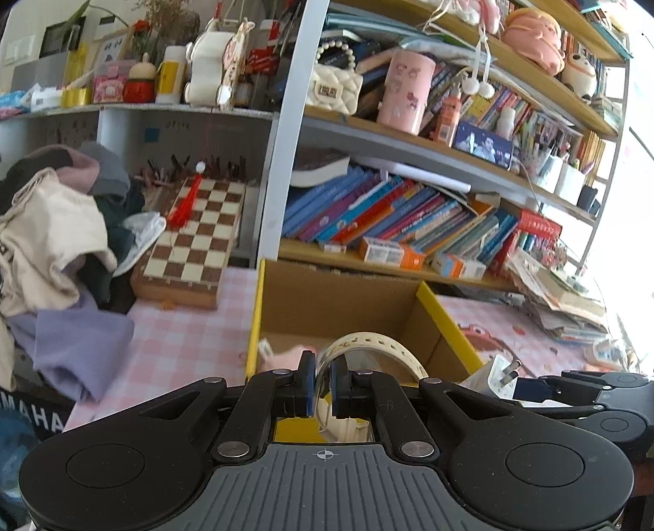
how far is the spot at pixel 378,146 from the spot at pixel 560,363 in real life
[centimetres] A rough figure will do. About 69 cm
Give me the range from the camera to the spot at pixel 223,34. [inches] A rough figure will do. About 15 in
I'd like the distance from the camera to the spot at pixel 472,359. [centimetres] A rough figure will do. About 31 cm
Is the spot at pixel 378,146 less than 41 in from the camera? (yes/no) Yes
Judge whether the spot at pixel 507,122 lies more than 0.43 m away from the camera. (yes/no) Yes
